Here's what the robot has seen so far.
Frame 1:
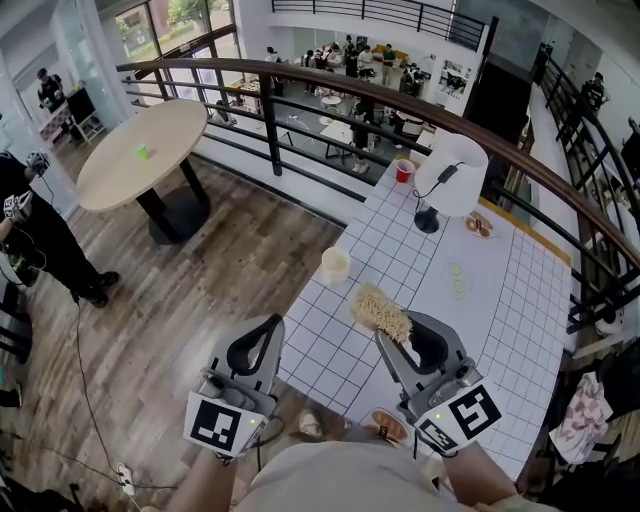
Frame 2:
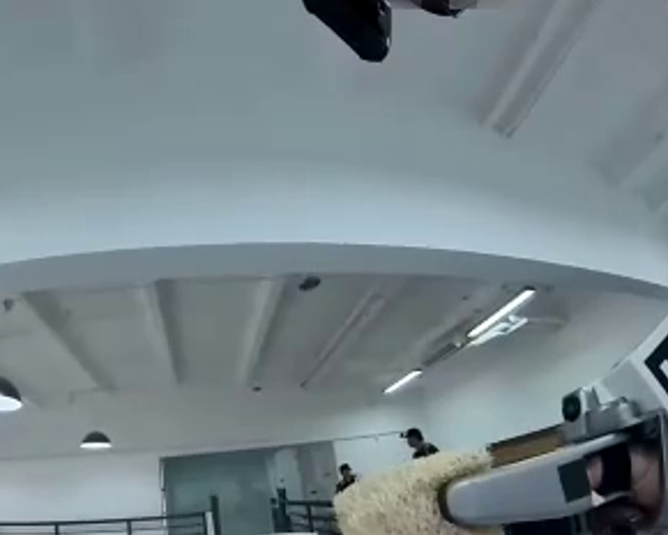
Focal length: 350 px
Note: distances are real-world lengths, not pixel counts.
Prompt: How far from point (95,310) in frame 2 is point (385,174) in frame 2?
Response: Around 3.92m

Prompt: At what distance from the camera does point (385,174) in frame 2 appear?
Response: Around 2.02m

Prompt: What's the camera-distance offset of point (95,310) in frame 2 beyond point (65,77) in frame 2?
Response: Around 1.99m

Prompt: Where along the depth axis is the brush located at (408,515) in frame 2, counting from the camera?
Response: Around 0.16m

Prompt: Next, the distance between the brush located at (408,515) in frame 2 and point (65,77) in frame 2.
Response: Around 2.82m

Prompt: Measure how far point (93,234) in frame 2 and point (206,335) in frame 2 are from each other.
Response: Around 4.22m

